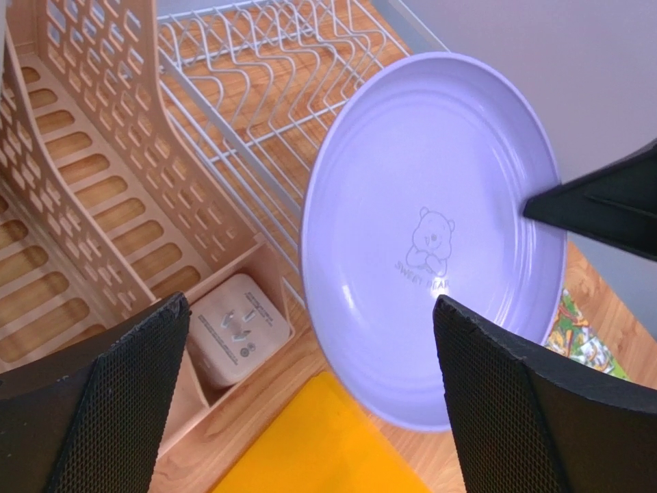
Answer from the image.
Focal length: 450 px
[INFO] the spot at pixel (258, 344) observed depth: 288 millimeters.
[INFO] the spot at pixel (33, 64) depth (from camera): 356 millimeters.
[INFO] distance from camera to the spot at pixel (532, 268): 296 millimeters.
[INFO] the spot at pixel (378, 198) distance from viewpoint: 241 millimeters.
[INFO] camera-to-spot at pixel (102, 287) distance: 288 millimeters.
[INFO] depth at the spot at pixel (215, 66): 461 millimeters.
